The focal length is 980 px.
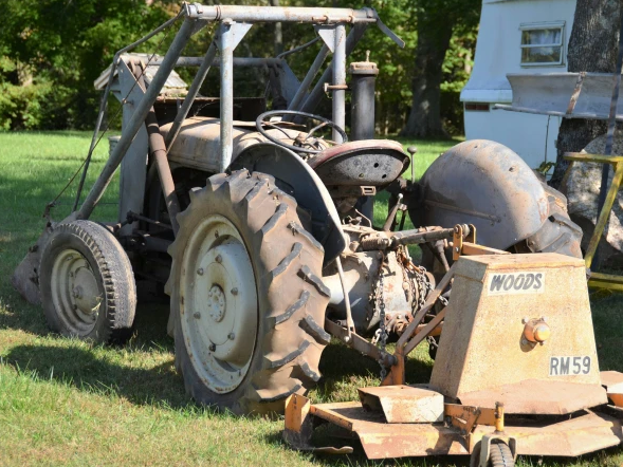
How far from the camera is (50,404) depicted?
475 cm

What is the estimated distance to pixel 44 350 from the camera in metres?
5.68

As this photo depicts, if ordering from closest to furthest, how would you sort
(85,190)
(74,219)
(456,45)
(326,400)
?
1. (326,400)
2. (74,219)
3. (85,190)
4. (456,45)

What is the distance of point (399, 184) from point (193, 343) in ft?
4.72

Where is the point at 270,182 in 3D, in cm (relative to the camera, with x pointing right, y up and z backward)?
(-19, 24, -460)

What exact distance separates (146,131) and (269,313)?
2224 millimetres

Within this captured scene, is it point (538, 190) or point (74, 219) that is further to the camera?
point (74, 219)

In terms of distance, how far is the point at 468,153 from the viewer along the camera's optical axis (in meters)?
5.37

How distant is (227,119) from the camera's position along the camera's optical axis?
5147 mm

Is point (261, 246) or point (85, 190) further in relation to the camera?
point (85, 190)

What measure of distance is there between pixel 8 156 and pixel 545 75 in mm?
13092

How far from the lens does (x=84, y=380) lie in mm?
5189

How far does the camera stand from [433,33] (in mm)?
28848

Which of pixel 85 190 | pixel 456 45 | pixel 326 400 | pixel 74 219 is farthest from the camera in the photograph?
pixel 456 45

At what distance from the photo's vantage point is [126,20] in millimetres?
34275

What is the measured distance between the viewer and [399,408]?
394 cm

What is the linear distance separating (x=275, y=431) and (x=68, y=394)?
1.15 metres

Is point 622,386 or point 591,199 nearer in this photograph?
point 622,386

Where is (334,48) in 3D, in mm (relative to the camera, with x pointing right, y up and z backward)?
(131, 1048, -5533)

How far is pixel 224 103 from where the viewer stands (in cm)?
513

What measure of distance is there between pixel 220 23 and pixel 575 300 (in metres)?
2.30

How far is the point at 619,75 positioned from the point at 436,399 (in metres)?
4.29

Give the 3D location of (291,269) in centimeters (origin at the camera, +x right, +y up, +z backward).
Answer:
(-9, -16, -429)
